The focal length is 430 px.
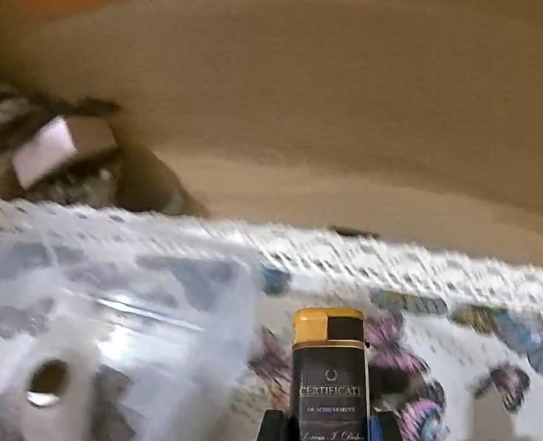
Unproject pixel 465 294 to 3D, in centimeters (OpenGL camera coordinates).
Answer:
(14.1, -5.0, -28.7)

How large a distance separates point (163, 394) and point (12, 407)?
0.105 metres

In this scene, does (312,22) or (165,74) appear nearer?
(312,22)

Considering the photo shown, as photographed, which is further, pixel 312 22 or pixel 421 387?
pixel 312 22

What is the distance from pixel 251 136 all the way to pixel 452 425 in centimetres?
28.1

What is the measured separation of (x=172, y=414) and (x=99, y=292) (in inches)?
4.92

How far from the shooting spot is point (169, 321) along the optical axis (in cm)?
27.9

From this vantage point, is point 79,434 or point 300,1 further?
point 300,1

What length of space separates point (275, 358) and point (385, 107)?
21.5cm

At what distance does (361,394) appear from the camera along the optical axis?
0.360ft

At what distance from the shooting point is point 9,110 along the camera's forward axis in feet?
1.121

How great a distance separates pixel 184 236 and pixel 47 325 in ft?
0.407

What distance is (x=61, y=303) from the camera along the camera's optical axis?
29.6 centimetres

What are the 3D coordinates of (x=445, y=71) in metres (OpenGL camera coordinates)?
(0.129, 0.123, -0.305)

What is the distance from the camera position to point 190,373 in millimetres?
243

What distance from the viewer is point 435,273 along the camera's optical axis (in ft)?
0.972

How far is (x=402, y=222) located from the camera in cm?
38.0

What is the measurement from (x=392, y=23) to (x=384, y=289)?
20.6 centimetres

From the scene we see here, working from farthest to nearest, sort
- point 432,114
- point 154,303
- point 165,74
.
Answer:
point 165,74 → point 432,114 → point 154,303

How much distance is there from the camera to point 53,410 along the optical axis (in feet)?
0.588

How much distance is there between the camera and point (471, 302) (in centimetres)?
28.3

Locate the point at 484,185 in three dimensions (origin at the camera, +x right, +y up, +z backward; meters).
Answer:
(0.182, 0.037, -0.341)

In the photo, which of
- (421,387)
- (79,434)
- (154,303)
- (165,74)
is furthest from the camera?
(165,74)
